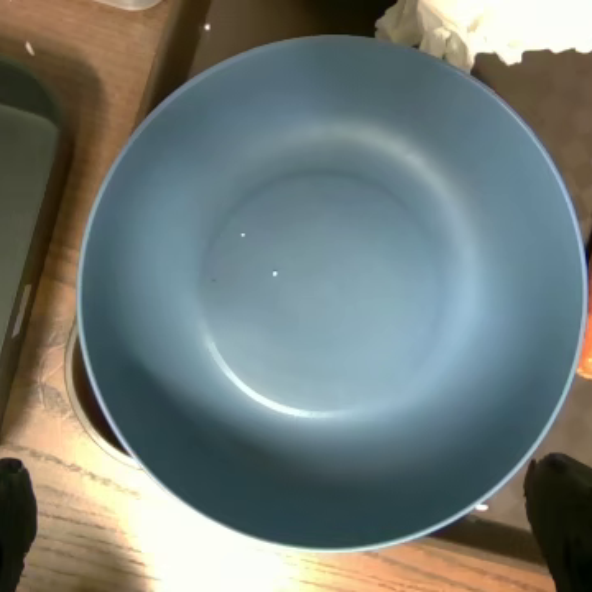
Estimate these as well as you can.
- Taking x to grow rightward, would the offset dx = x_object - x_centre for the white tissue be negative or positive?
- Positive
- Which side of the white tissue do I nudge, left or right, so it ends up farther from the middle of the image?
- Left
